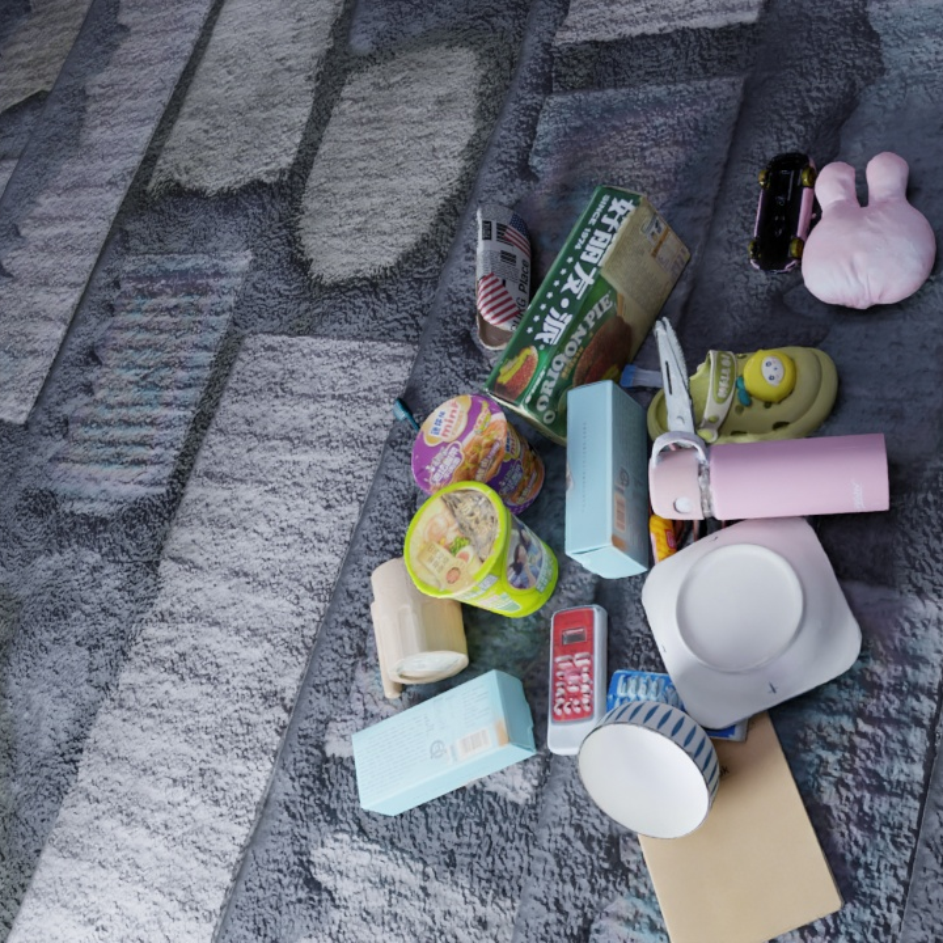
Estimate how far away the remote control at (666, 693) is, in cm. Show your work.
Edges: (608, 689), (746, 723)
Real span parallel to the image plane: about 12.2 cm
Span in the image = sqrt((746 - 608)^2 + (723 - 689)^2) = 142 px
Focal length: about 1200 px
Distance from the camera = focal length * real span / span in the image = 1200 * 12.2 / 142 = 103.1 cm
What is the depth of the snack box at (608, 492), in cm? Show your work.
Edges: (604, 380), (608, 578)
Real span parallel to the image plane: about 18.6 cm
Span in the image = sqrt((608 - 604)^2 + (578 - 380)^2) = 198 px
Distance from the camera = focal length * real span / span in the image = 1200 * 18.6 / 198 = 112.7 cm
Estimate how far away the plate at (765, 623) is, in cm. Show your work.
Edges: (660, 657), (836, 577)
Real span parallel to the image plane: about 16.1 cm
Span in the image = sqrt((836 - 660)^2 + (657 - 577)^2) = 193 px
Distance from the camera = focal length * real span / span in the image = 1200 * 16.1 / 193 = 100.1 cm
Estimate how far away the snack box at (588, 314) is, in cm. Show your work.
Edges: (653, 205), (526, 420)
Real span parallel to the image plane: about 24.6 cm
Span in the image = sqrt((653 - 526)^2 + (420 - 205)^2) = 250 px
Distance from the camera = focal length * real span / span in the image = 1200 * 24.6 / 250 = 118.1 cm
